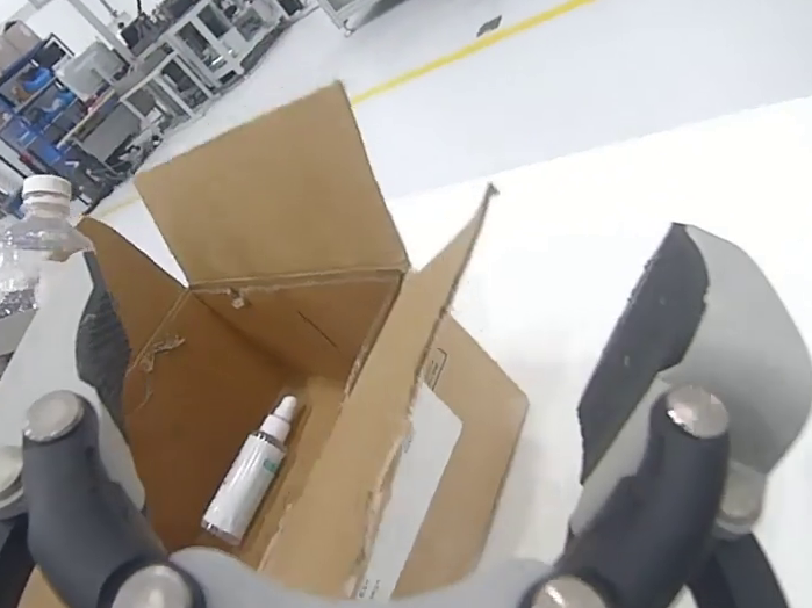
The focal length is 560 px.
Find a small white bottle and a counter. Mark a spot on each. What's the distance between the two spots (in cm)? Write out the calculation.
Small white bottle: pixel (246, 468), depth ≈ 52.0 cm
Counter: pixel (753, 201), depth ≈ 41.4 cm
Offset across the image ≈ 47.8 cm
Depth offset = 52.0 - 41.4 = 10.6 cm
Straight-line distance = sqrt(offset across the image^2 + depth offset^2) = sqrt(47.8^2 + 10.6^2) = 49.0 cm
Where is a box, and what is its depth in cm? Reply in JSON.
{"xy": [280, 248], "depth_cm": 42.5}
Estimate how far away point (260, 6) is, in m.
5.482
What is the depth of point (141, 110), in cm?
561.4
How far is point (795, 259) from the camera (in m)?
0.364
